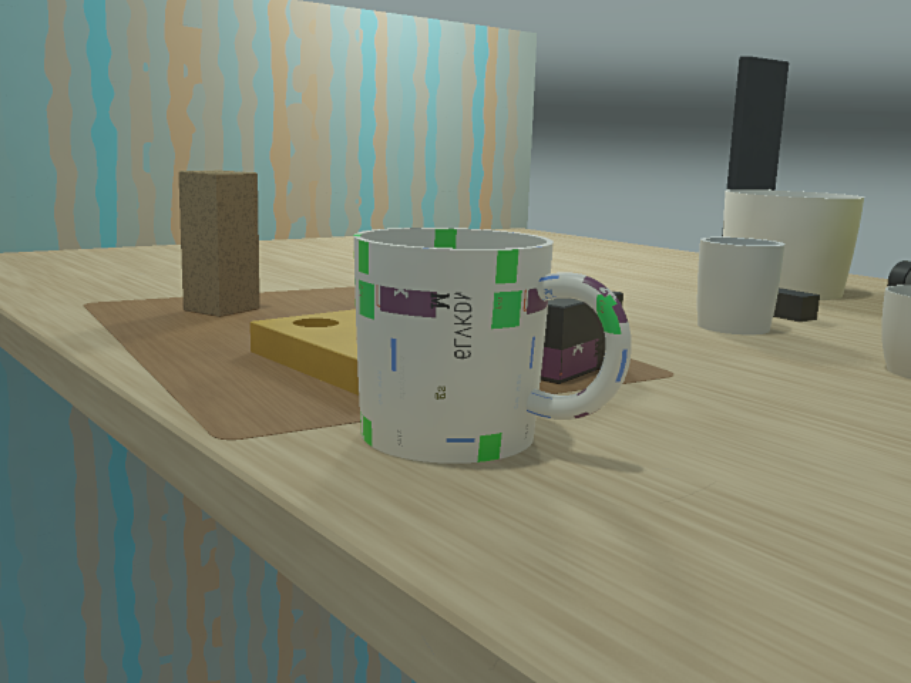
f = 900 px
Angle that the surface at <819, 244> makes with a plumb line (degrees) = 5
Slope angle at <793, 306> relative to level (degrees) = 89
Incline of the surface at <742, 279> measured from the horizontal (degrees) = 88
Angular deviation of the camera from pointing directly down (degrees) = 77
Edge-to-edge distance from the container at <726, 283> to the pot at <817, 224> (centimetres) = 12
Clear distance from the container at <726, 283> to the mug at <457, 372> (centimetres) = 26
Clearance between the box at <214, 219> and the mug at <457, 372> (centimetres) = 24
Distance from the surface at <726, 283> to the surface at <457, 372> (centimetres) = 33
